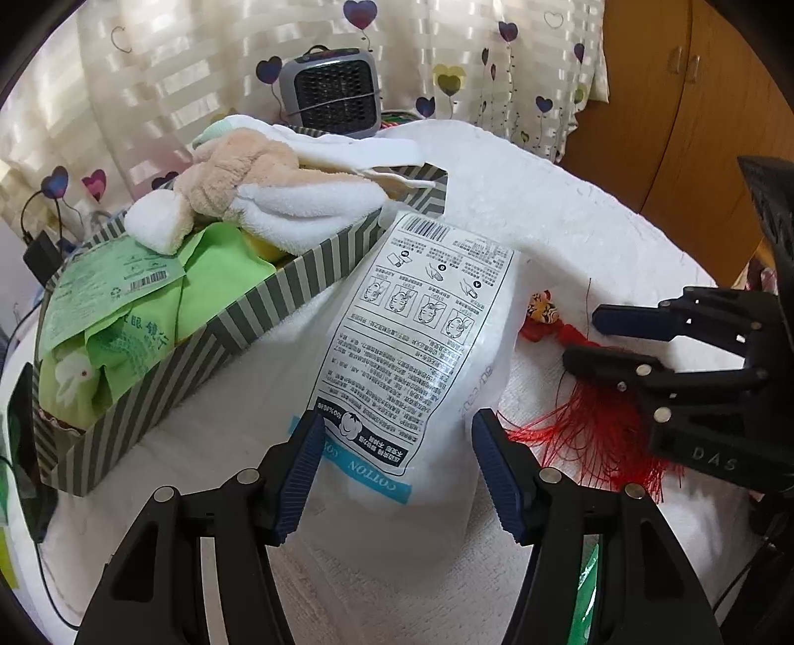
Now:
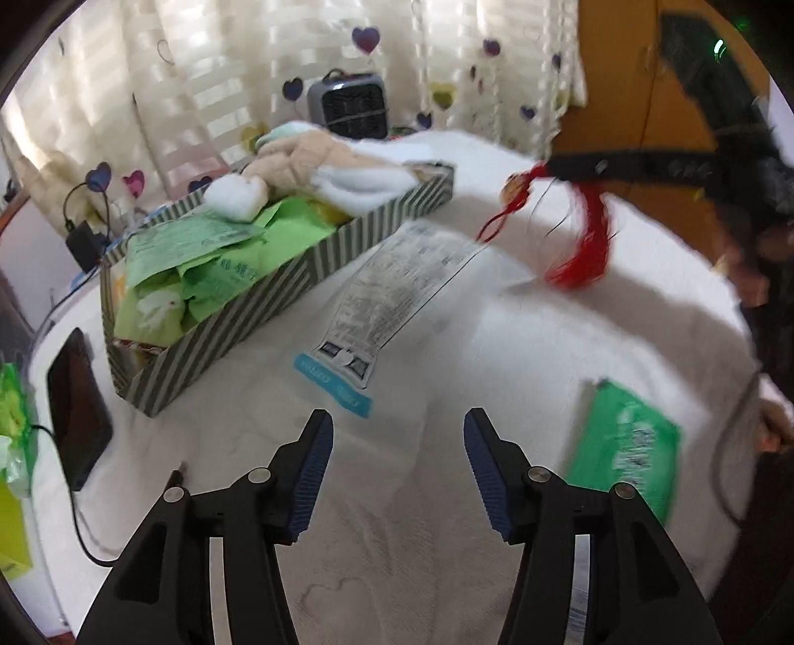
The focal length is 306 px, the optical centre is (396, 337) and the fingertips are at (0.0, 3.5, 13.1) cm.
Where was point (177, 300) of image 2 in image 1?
[89, 370]
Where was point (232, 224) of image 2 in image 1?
[154, 258]
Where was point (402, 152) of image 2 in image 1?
[372, 153]
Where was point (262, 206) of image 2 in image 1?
[185, 234]
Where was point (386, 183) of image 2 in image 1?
[335, 206]
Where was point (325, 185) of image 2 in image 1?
[250, 211]
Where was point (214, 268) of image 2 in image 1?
[125, 325]
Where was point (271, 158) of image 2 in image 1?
[194, 169]
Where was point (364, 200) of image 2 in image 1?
[305, 231]
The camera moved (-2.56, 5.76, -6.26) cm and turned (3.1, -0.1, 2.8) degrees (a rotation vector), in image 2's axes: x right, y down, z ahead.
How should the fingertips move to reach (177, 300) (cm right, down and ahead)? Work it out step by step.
Same point in image 1: (89, 370)
Lens distortion: too large to triangulate
Estimated depth: about 16.8 cm
Right of the camera: about -14.9 cm
Down from the camera: about -2.5 cm
Offset = (right, down, depth) - fingertips = (-14.9, -2.5, 16.8) - (0.0, 3.5, 13.1) = (-14.9, -6.0, 3.7) cm
Would closing now pinch that exact spot? no
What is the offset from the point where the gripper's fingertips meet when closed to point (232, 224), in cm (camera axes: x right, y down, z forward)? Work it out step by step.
Same point in image 1: (154, 258)
Lens distortion: too large to triangulate
Estimated depth: about 21.5 cm
Right of the camera: about -13.6 cm
Down from the camera: about -9.3 cm
Offset = (right, down, depth) - fingertips = (-13.6, -9.3, 21.5) - (0.0, 3.5, 13.1) = (-13.6, -12.8, 8.4) cm
Would closing now pinch that exact spot? no
